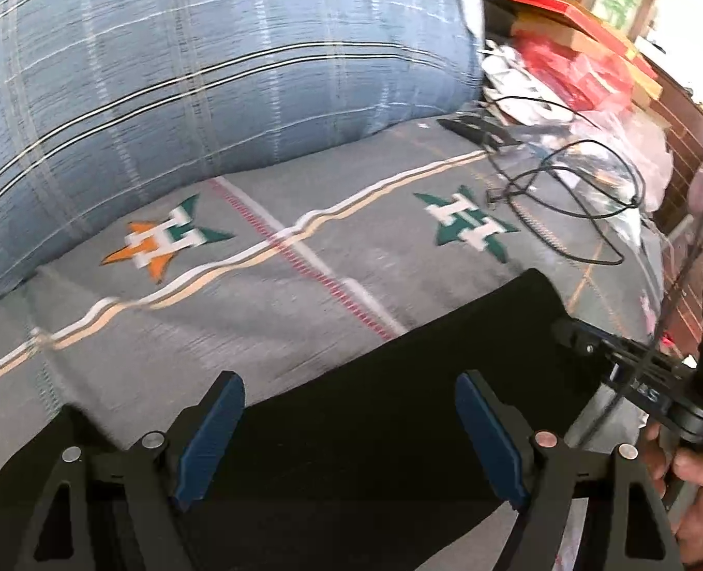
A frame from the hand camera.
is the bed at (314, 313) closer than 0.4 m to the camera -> yes
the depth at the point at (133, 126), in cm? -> about 19.6 cm
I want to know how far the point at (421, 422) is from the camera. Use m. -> about 0.149 m
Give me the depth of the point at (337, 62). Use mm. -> about 283 mm
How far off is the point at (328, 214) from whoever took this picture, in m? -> about 0.252 m
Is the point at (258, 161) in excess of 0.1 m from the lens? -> yes
